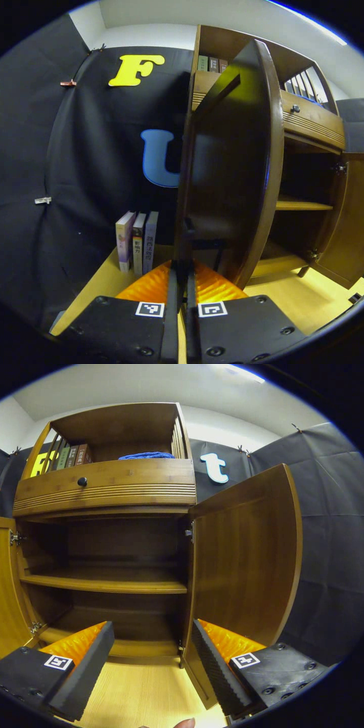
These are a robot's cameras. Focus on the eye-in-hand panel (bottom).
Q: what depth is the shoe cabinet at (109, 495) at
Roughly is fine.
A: 35 centimeters.
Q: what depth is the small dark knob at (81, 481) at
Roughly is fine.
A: 32 centimeters.
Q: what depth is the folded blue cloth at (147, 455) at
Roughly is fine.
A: 45 centimeters.
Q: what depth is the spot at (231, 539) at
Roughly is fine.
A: 24 centimeters.
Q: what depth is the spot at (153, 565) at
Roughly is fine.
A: 74 centimeters.
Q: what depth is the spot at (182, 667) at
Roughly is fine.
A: 45 centimeters.
